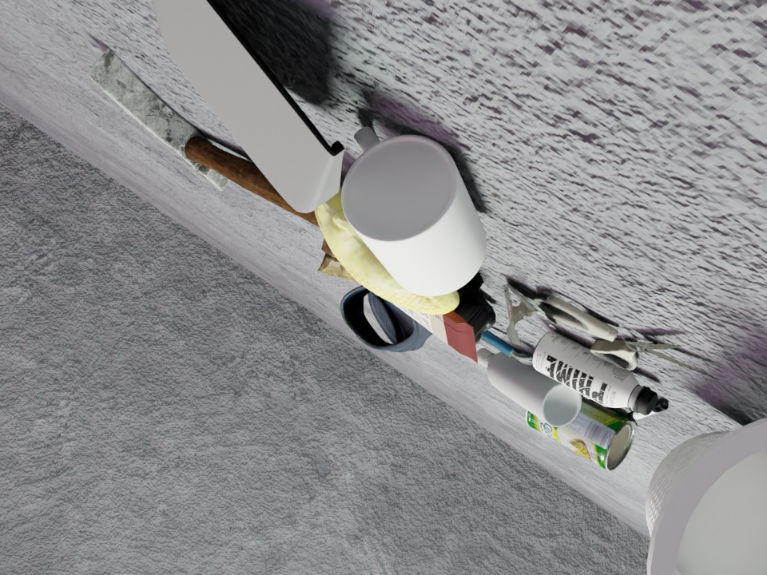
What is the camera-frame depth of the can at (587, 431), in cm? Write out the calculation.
Edge pixels: (526, 412), (623, 460)
Real size across the view ~ 13.2 cm
Size in pixels = sqrt((623 - 526)**2 + (460 - 412)**2) = 108 px
Focal length ~ 730 px
Distance from the camera = focal length * real size / size in pixels = 730 * 13.2 / 108 = 89.2 cm
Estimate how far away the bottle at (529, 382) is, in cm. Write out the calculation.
Edge pixels: (477, 356), (579, 412)
Real size across the view ~ 14.2 cm
Size in pixels = sqrt((579 - 477)**2 + (412 - 356)**2) = 116 px
Distance from the camera = focal length * real size / size in pixels = 730 * 14.2 / 116 = 89.4 cm
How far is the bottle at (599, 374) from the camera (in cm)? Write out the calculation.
Edge pixels: (536, 344), (661, 410)
Real size across the view ~ 12.9 cm
Size in pixels = sqrt((661 - 536)**2 + (410 - 344)**2) = 141 px
Distance from the camera = focal length * real size / size in pixels = 730 * 12.9 / 141 = 66.8 cm
